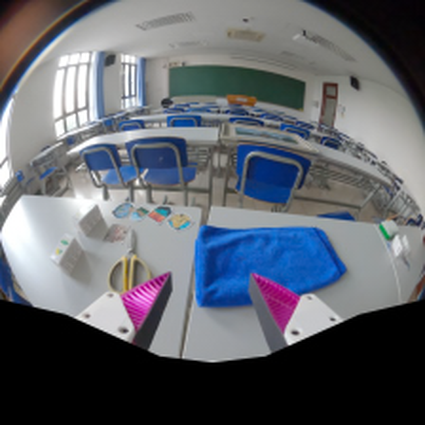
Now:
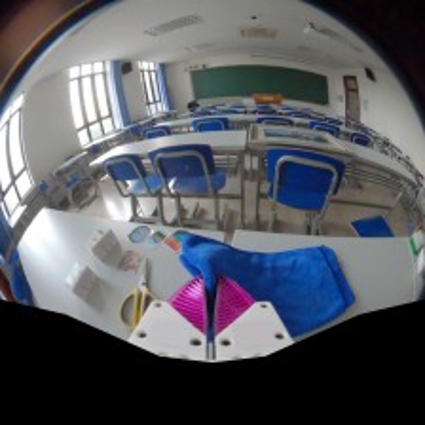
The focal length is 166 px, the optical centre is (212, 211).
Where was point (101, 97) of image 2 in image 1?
[81, 88]
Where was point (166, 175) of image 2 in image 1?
[140, 166]
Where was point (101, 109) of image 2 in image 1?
[79, 100]
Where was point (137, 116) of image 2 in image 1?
[111, 110]
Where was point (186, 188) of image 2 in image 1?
[158, 180]
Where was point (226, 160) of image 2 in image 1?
[196, 156]
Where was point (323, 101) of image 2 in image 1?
[297, 106]
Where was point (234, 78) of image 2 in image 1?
[211, 78]
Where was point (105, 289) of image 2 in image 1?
[91, 261]
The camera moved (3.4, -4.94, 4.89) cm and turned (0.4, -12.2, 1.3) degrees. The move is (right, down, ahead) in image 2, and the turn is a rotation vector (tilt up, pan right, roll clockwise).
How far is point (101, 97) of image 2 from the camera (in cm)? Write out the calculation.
Match in image 1: (81, 88)
Lens distortion: too large to triangulate
Estimated depth: about 286.3 cm
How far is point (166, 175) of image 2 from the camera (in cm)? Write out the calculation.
Match in image 1: (140, 166)
Lens distortion: too large to triangulate
Estimated depth: about 97.3 cm
